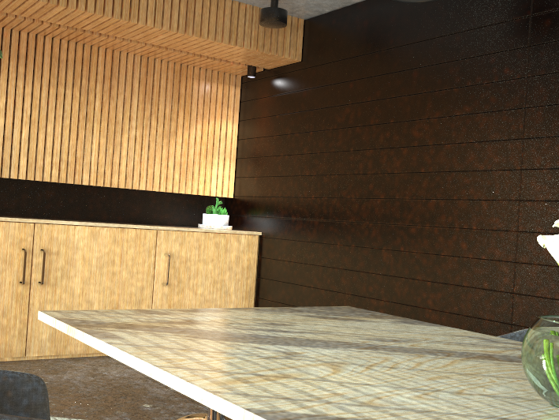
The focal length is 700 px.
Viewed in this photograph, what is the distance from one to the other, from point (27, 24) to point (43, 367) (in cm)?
312

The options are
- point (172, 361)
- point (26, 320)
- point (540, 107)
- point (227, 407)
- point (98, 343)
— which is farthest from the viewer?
point (26, 320)

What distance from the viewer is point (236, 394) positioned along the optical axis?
1.83 metres

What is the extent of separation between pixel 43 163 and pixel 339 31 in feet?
10.4

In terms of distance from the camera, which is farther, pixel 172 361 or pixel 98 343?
pixel 98 343

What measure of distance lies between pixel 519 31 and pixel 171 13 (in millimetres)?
3029

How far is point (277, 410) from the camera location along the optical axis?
170cm

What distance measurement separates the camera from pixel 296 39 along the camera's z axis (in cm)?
722

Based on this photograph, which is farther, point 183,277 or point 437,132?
point 183,277

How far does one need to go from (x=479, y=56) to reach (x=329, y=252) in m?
2.28

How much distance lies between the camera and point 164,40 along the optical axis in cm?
670

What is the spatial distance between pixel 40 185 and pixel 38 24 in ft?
5.28

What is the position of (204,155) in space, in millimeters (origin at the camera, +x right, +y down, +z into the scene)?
(-850, -611, 7888)

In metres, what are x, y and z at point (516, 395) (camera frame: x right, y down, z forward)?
(0.69, 0.54, 2.07)

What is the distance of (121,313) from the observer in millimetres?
3116

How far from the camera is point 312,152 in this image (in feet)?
23.0

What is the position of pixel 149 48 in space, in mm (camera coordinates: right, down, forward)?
(-1328, -1645, 7089)

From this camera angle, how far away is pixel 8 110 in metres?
6.60

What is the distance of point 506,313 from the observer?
5.08m

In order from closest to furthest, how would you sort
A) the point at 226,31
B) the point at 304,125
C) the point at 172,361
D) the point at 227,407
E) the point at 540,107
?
1. the point at 227,407
2. the point at 172,361
3. the point at 540,107
4. the point at 226,31
5. the point at 304,125

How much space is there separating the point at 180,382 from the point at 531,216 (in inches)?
144

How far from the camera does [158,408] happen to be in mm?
4970

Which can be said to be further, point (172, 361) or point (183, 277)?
point (183, 277)
